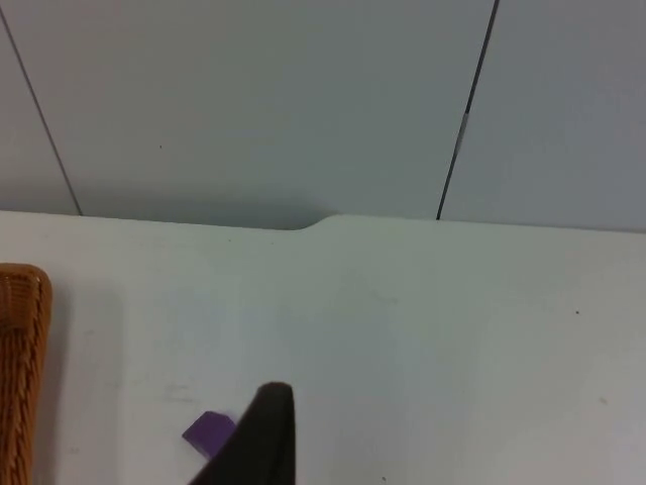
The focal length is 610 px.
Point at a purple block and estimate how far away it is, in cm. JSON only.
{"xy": [207, 433], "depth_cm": 50.3}
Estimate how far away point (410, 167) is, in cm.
62.0
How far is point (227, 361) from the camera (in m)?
0.561
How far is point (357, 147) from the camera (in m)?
0.602
